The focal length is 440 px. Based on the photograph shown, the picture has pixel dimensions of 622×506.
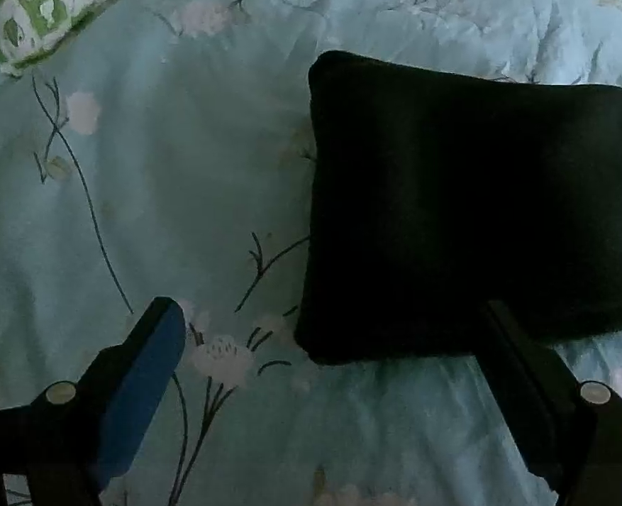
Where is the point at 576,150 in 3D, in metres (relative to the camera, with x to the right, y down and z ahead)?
(0.129, -0.046, 0.181)

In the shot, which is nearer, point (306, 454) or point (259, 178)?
point (306, 454)

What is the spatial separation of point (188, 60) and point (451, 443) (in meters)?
0.306

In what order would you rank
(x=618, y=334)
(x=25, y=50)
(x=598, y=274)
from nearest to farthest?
(x=598, y=274) < (x=618, y=334) < (x=25, y=50)

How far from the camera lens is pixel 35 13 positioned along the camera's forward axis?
0.925ft

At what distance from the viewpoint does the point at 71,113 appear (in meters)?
0.255

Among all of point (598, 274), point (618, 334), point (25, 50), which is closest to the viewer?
point (598, 274)

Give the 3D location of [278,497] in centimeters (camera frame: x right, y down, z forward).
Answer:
(-1.4, 10.3, 16.3)

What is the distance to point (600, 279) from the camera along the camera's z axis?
0.549 feet

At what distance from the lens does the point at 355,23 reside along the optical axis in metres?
0.345

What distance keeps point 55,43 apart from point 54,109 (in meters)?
0.130

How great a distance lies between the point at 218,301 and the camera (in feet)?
0.698

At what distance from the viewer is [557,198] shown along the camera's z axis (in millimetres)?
177

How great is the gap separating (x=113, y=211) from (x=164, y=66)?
131mm

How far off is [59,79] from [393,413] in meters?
0.302

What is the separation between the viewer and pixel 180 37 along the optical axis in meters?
0.314

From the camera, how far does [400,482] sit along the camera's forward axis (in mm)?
168

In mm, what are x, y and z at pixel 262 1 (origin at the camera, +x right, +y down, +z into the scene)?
(-47, -227, 353)

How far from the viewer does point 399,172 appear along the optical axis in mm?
194

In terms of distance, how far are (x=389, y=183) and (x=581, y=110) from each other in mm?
113

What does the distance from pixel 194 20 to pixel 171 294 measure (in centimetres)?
24.7

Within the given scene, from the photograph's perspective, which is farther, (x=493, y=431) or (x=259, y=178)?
(x=259, y=178)

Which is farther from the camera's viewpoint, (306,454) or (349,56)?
(349,56)
